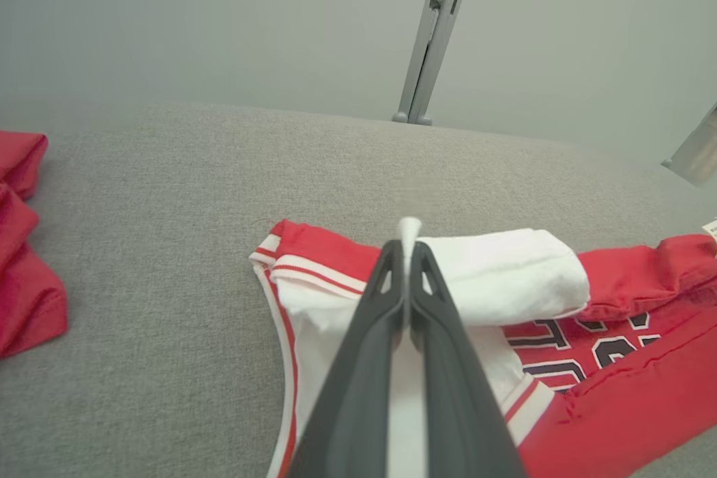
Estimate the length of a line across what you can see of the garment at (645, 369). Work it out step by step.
True size ≈ 15.8 cm
Edge pixels: (625, 248), (660, 455)
Apparent size = √((660 - 625)² + (455 - 248)²) = 210 px
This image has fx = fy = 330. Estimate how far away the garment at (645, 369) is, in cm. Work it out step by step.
Distance from the camera = focal length × true size / apparent size = 330 × 15.8 / 210 = 24.8 cm
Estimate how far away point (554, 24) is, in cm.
78.2
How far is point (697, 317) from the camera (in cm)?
28.3
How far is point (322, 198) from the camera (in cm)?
28.4
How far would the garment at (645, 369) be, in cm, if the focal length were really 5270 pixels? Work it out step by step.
Distance from the camera = focal length × true size / apparent size = 5270 × 15.8 / 210 = 396.5 cm
